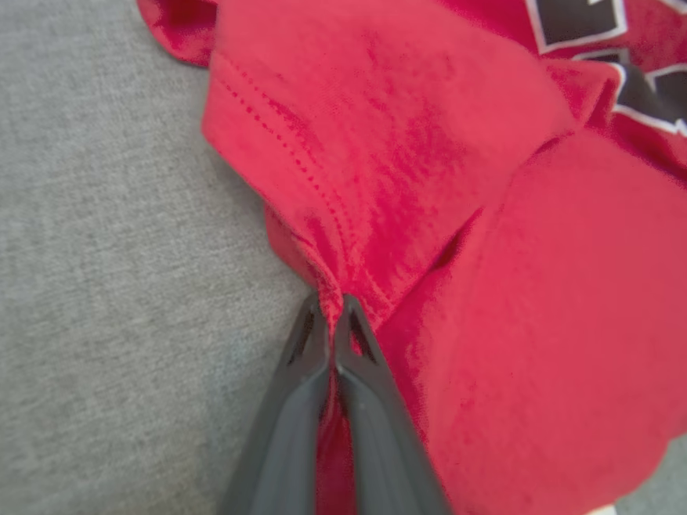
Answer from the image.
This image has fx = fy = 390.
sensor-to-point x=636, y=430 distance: 0.118 m
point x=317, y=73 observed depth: 0.103 m
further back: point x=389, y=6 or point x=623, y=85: point x=623, y=85
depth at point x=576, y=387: 0.117 m
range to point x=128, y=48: 0.115 m
